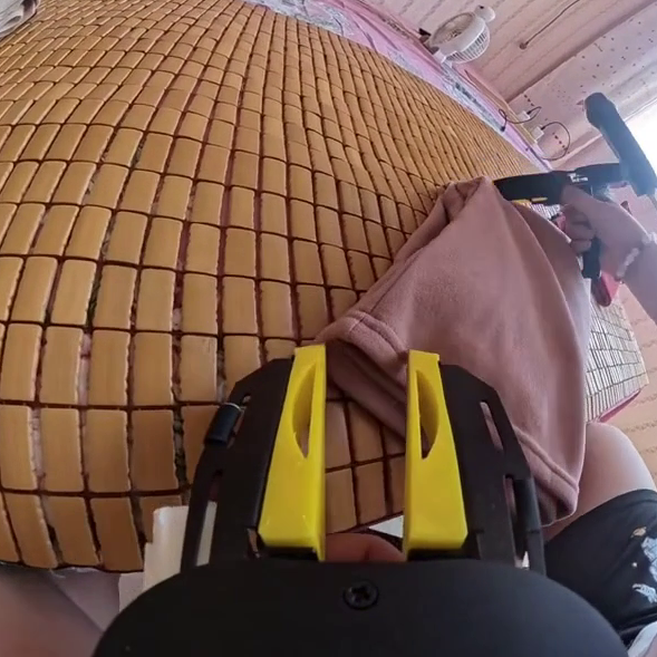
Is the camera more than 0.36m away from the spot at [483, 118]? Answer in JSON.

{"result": true}

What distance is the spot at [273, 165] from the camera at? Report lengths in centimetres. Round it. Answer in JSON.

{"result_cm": 25}

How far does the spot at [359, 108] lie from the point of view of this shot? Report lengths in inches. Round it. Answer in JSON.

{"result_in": 16}

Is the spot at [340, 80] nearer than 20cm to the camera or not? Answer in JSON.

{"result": false}

